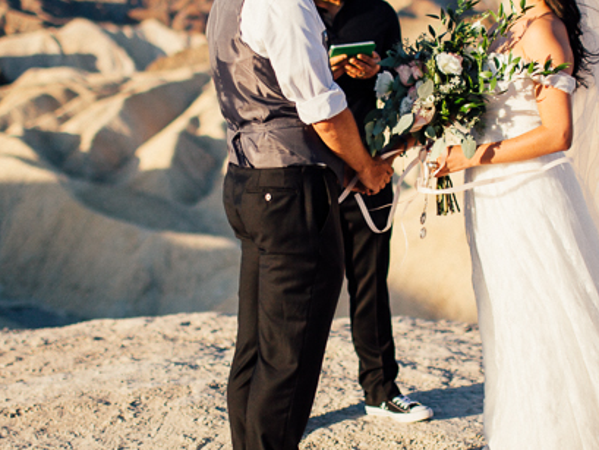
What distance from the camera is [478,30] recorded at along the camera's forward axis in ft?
10.3

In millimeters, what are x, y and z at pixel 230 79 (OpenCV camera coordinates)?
(-224, -476, 2861)

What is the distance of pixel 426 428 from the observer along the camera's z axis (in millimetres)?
4183

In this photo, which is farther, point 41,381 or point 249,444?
point 41,381

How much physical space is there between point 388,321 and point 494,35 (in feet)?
5.35

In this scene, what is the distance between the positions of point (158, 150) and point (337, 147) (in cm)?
2001

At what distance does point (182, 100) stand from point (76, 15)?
118 feet

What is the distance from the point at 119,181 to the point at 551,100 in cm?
2062

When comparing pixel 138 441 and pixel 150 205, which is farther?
pixel 150 205

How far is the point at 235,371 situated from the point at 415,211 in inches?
434

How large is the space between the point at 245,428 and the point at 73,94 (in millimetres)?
27440

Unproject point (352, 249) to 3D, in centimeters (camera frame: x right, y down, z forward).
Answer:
(26, 11, 427)

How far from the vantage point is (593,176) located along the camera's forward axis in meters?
3.33

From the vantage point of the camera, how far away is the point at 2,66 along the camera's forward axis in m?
45.2

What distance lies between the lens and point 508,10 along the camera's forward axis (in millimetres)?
3079

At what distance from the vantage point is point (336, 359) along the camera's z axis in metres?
5.35

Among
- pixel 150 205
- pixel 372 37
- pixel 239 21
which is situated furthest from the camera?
pixel 150 205

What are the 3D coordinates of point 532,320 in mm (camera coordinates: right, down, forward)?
(781, 315, 2974)

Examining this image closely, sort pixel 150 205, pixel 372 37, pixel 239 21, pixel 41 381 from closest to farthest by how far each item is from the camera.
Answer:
1. pixel 239 21
2. pixel 372 37
3. pixel 41 381
4. pixel 150 205

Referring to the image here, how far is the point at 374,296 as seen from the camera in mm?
4203

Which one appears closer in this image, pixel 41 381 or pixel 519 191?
pixel 519 191

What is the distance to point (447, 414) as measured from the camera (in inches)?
174

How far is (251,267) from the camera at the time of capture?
10.1ft
